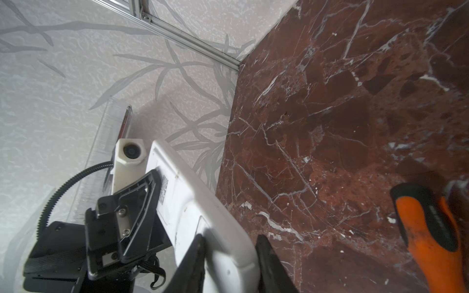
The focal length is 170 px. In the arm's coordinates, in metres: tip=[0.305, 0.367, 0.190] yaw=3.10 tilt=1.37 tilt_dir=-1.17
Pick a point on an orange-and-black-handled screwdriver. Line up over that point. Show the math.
Orange-and-black-handled screwdriver: pixel (421, 212)
Going straight down, the gripper lands at: (394, 253)
Error right in the image ≈ 0.042 m
Error up in the image ≈ 0.023 m
Image right, in the arm's axes = (cos(yaw), sin(yaw)) = (cos(3.10), sin(3.10)) = (-0.999, 0.042)
Image up, in the arm's axes = (-sin(yaw), cos(yaw)) = (-0.042, -0.999)
Move = error right * image right + error up * image up = 0.042 * (-0.999, 0.042) + 0.023 * (-0.042, -0.999) = (-0.043, -0.021) m
New position = tip + move = (0.305, 0.367) + (-0.043, -0.021) = (0.262, 0.346) m
Length of the move = sqrt((-0.043)^2 + (-0.021)^2) = 0.048 m
Lined up before moving (within 0.02 m)? 0.048 >= 0.02, so no
